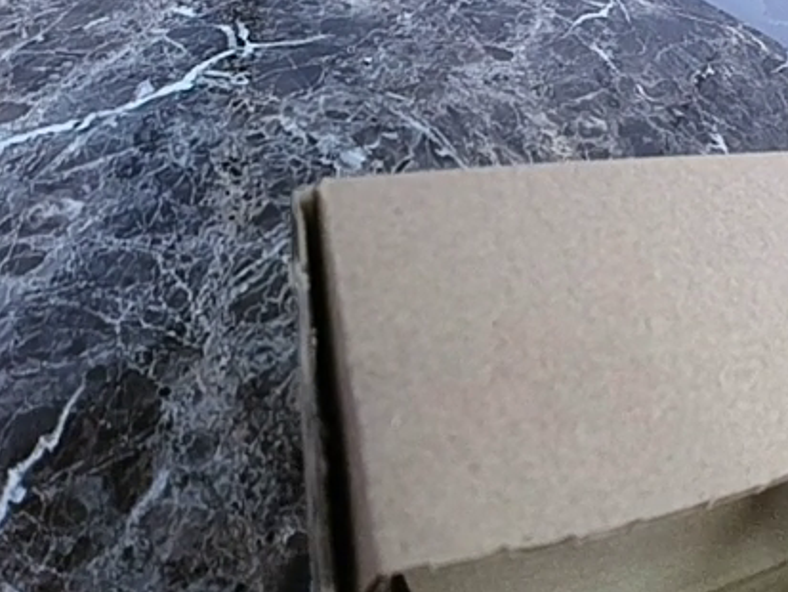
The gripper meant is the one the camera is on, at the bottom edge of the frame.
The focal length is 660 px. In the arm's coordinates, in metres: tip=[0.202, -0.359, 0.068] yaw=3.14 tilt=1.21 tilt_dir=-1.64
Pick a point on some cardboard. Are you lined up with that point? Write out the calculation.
Cardboard: at (569, 354)
Spot straight below the gripper: (350, 579)
Error right in the picture ≈ 0.011 m
Error up in the picture ≈ 0.006 m
Picture right, in the arm's axes = (cos(yaw), sin(yaw)) = (cos(3.14), sin(3.14)) = (-1.000, 0.002)
Picture up, in the arm's axes = (-sin(yaw), cos(yaw)) = (-0.002, -1.000)
Move = error right * picture right + error up * picture up = 0.011 * (-1.000, 0.002) + 0.006 * (-0.002, -1.000) = (-0.011, -0.006) m
Target = tip + move = (0.202, -0.359) + (-0.011, -0.006) = (0.191, -0.365) m
Distance to move = sqrt((-0.011)^2 + (-0.006)^2) = 0.013 m
Lined up (within 0.02 m)? 0.013 < 0.02, so yes
